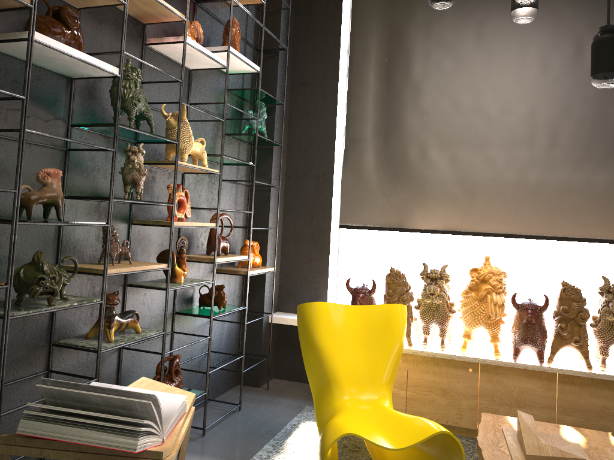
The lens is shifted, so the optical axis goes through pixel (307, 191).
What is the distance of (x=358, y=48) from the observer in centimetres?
447

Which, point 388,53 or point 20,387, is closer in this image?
point 20,387

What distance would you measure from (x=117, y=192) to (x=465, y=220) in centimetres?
258

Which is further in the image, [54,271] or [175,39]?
[175,39]

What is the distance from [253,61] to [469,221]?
215cm

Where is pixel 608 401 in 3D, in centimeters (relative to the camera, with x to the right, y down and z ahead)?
(180, 125, 316)

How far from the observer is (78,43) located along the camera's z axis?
88.2 inches

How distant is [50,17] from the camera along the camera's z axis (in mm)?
2123

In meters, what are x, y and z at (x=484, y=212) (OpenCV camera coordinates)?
(1.35, 0.16, 4.05)

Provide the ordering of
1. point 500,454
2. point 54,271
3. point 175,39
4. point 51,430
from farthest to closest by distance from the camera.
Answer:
point 175,39 → point 500,454 → point 54,271 → point 51,430

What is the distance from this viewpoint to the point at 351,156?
14.5 feet

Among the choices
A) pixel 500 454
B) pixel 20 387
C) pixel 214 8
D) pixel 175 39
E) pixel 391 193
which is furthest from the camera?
pixel 391 193

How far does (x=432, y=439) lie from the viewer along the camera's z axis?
2.61m

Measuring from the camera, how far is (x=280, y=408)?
3780 mm

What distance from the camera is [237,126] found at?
13.5 feet

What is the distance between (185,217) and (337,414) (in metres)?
1.41

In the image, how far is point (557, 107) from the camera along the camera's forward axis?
3.94 metres

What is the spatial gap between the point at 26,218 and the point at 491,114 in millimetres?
3272

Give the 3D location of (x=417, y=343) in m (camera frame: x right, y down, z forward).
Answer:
(0.77, 1.06, 3.71)

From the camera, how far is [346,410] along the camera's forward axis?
8.83ft

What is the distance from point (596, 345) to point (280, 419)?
2143 millimetres

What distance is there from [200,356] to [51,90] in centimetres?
210

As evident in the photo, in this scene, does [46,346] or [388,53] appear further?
[388,53]
